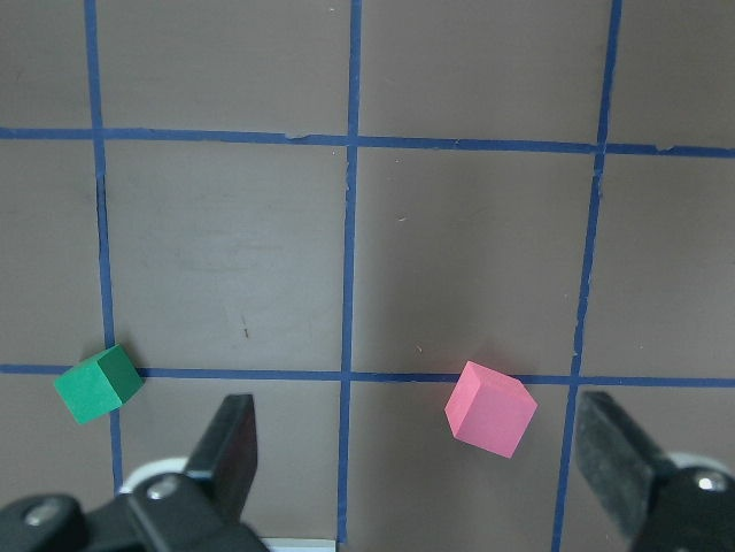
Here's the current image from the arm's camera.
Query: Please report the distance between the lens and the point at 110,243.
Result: Around 521 millimeters.
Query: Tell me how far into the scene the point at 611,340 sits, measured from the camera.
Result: Around 553 millimeters.
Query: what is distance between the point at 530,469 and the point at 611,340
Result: Around 163 millimeters.
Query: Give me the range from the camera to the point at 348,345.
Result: Around 546 millimeters.
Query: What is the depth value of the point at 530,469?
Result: Around 577 millimeters.
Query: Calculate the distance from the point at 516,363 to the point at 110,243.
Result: Around 422 millimeters.
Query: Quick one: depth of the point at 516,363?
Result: Around 555 millimeters.
